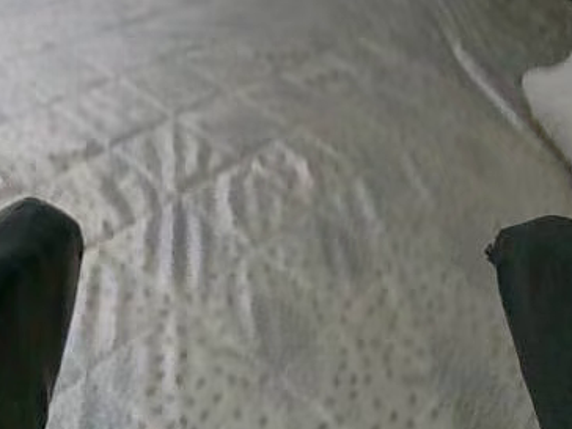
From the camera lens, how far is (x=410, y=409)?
0.515 m

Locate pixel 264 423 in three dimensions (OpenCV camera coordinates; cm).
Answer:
(-1.6, 15.4, 47.4)

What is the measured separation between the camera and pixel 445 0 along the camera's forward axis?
1126 mm

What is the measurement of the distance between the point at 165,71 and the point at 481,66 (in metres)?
0.482

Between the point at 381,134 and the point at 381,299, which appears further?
the point at 381,134

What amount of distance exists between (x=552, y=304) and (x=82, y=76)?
2.372 ft

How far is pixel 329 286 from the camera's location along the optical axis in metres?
0.588

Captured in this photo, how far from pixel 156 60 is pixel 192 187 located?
23.7cm

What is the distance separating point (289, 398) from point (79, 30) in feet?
1.826

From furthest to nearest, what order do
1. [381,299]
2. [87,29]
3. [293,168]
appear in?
1. [87,29]
2. [293,168]
3. [381,299]

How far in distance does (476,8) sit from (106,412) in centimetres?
96.0

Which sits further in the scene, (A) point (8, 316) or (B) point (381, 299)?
(B) point (381, 299)

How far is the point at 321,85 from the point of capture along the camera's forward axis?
83.9cm

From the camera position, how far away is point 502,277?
0.360ft

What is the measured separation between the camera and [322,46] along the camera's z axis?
0.917 metres

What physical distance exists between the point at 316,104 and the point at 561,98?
0.304 metres

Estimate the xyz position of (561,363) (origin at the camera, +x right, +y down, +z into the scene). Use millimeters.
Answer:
(36, 20, 87)

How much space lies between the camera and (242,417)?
0.473 meters

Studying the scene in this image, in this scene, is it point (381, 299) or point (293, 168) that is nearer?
point (381, 299)

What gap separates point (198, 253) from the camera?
57.8cm

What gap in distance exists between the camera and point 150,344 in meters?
0.498

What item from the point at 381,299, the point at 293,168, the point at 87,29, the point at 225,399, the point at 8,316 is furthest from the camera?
the point at 87,29

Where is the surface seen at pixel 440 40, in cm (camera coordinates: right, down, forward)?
(23.9, -27.0, 101.3)
